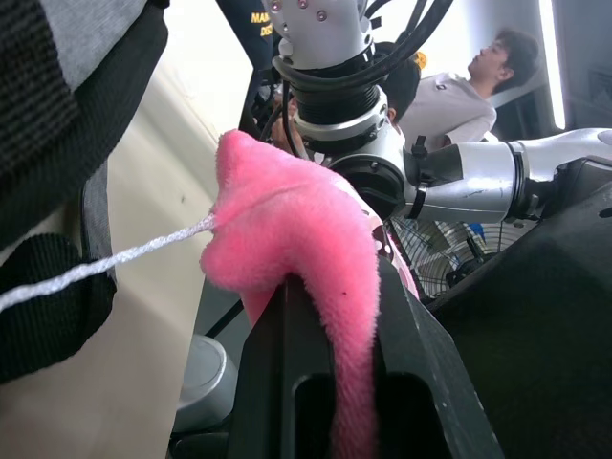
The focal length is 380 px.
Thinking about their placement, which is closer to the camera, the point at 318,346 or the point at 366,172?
the point at 318,346

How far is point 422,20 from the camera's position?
0.613 feet

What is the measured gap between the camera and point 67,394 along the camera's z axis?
0.111 metres

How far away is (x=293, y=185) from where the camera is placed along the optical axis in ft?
0.273

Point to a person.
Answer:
(458, 90)

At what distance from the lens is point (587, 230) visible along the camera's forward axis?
0.226 metres

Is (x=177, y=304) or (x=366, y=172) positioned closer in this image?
(x=177, y=304)

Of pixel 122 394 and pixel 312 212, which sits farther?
pixel 122 394

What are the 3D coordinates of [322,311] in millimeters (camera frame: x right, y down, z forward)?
(3, 13, 62)

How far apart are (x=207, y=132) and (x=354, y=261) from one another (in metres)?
0.335

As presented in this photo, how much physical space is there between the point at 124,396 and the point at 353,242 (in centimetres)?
11.5

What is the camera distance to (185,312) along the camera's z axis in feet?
0.630

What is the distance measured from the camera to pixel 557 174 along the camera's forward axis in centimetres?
27.9

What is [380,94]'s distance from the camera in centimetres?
25.4

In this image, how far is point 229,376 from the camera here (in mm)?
364

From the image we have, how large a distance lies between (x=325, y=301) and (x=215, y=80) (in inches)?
17.73

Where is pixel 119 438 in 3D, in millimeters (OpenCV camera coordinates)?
(-62, 69, 124)

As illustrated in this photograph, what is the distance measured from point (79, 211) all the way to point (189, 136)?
0.185 meters
